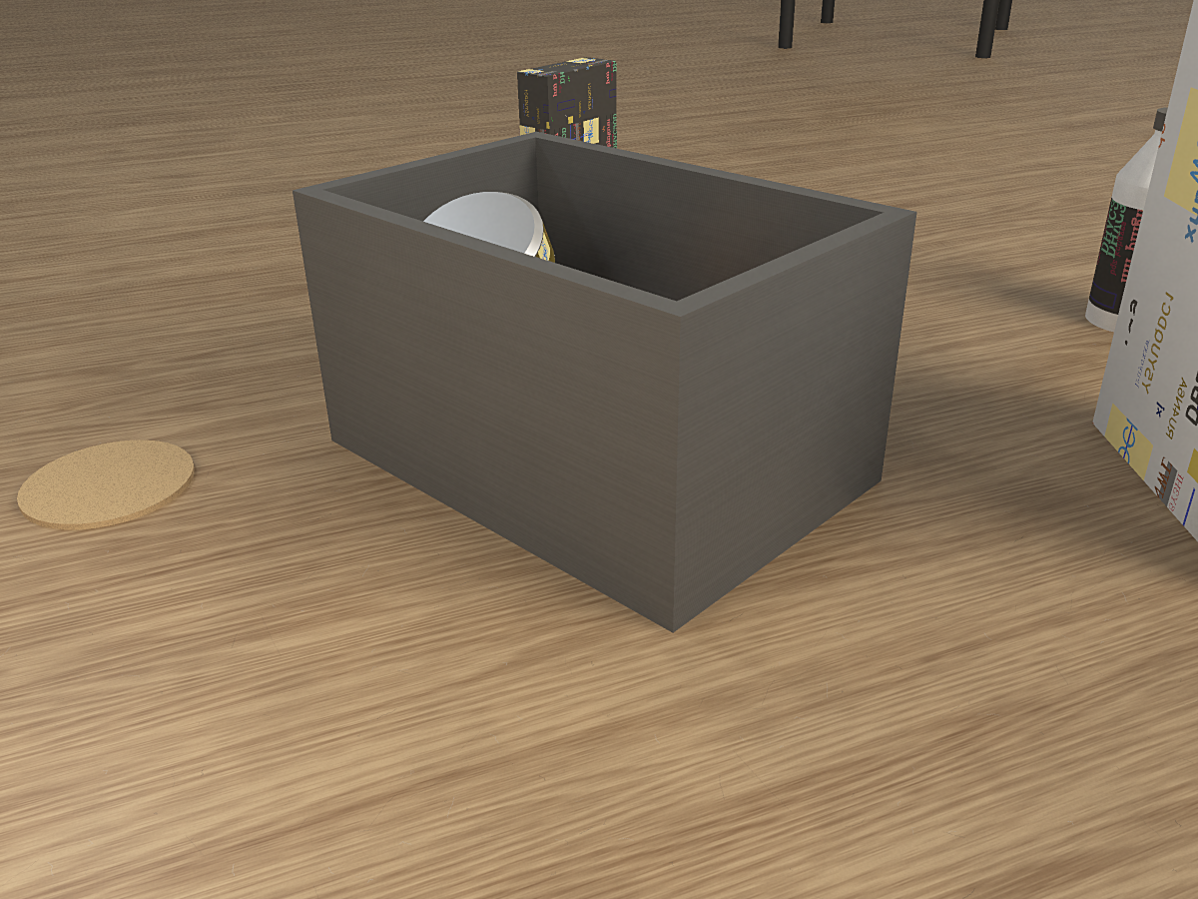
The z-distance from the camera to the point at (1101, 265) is 0.85 m.
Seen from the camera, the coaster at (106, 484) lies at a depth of 0.66 m.
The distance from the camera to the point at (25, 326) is 0.90 m.
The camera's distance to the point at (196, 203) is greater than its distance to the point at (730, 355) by 0.73 m.
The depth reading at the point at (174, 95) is 1.79 m.
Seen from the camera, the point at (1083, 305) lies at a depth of 0.90 m.
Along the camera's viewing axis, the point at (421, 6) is 2.82 m out.
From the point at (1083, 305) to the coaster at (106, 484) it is 0.77 m.
